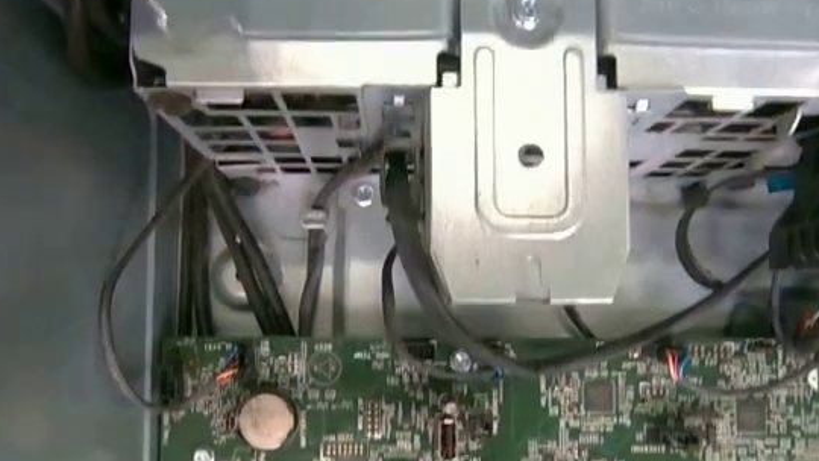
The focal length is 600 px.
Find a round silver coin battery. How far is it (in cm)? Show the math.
Location: (267, 417)
Opposite edges: (253, 447), (279, 396)
Size in pixels = sqrt((279 - 253)**2 + (447 - 396)**2) = 57 px
True size ~ 2.1 cm
Distance = focal length * true size / size in pixels = 600 * 2.1 / 57 = 22.1 cm
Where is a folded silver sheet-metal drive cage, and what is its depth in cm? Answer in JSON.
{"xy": [530, 156], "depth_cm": 14.6}
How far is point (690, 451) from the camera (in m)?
0.224
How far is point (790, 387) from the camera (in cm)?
22.6
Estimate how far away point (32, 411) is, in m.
0.146
